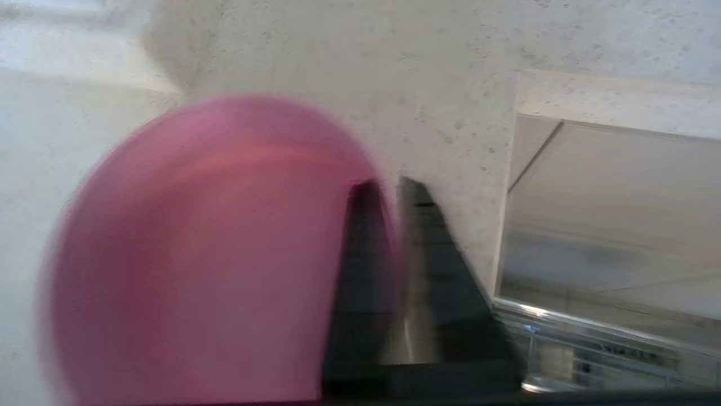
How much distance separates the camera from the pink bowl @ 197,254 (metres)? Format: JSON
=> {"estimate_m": 0.163}
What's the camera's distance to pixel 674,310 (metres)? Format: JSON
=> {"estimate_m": 0.743}
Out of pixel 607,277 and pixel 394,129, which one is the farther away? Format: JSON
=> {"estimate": "pixel 607,277"}
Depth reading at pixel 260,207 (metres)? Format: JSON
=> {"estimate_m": 0.165}
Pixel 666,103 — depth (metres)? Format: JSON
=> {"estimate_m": 0.183}
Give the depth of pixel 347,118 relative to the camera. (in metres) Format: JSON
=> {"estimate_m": 0.201}
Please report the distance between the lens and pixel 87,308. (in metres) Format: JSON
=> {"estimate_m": 0.139}
